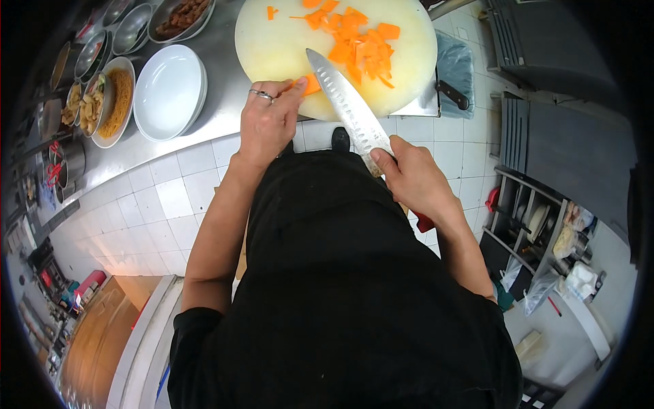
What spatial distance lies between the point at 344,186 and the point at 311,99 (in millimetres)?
155

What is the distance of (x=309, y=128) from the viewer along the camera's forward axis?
1.120 meters

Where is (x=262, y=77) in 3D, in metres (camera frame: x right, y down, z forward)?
(-0.098, -0.224, 0.273)

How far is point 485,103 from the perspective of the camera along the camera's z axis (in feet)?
3.507

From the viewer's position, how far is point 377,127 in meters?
0.274

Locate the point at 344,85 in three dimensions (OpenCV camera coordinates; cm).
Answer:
(2.9, -18.6, 25.5)

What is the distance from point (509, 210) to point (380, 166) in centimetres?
180.6

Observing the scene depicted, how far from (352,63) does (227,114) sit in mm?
278

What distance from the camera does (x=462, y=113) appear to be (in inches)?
24.26

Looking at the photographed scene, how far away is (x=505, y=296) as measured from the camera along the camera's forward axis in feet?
4.240

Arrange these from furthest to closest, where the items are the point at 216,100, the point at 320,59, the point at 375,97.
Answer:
the point at 216,100, the point at 375,97, the point at 320,59

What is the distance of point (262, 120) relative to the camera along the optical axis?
248 millimetres

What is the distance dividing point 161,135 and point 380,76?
1.459 ft

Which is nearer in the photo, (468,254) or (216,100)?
(468,254)

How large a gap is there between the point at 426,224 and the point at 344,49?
0.320m

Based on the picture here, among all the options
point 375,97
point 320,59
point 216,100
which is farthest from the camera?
point 216,100

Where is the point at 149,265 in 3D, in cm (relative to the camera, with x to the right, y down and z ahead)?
(-154.0, 43.6, 134.0)

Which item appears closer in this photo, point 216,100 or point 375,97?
point 375,97

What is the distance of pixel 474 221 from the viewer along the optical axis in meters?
1.484

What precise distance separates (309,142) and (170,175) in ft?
3.118

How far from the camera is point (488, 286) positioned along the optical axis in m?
0.258

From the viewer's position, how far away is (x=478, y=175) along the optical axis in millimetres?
1301
